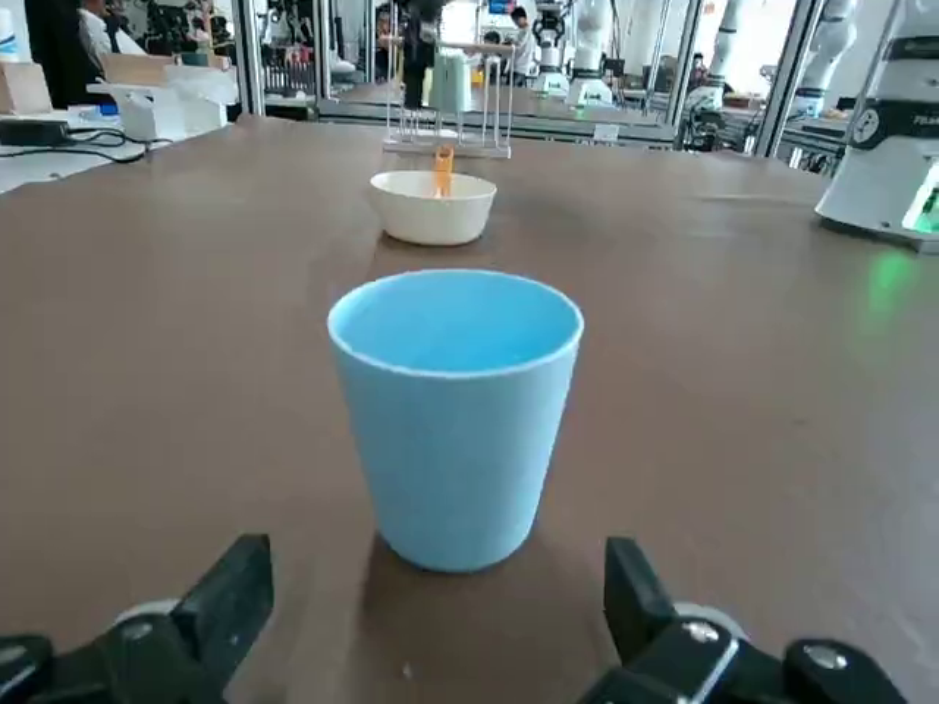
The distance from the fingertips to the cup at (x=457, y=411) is 3.9 cm.
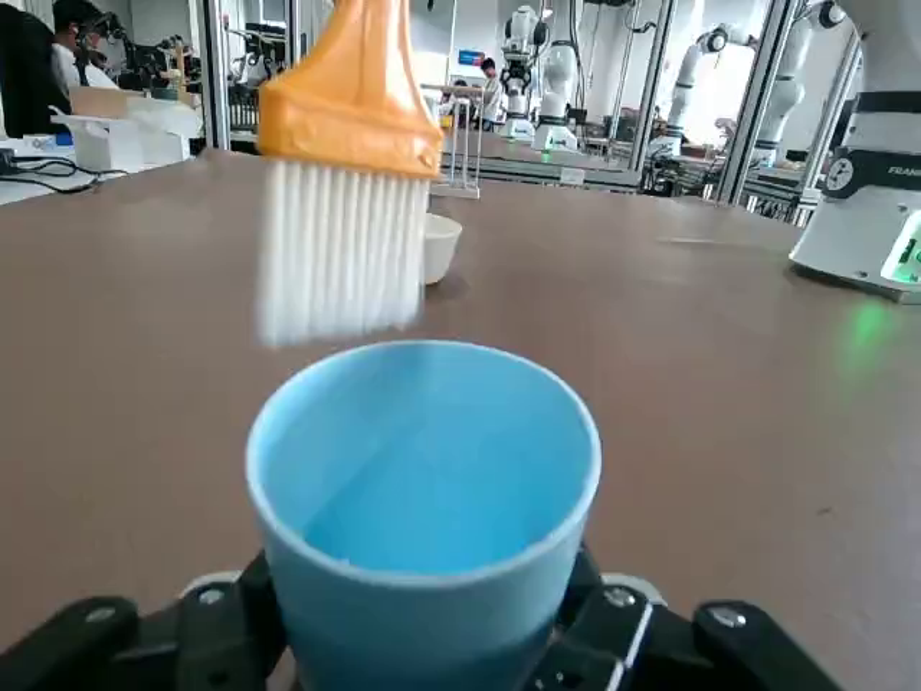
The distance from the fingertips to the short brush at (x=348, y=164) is 10.0 cm.
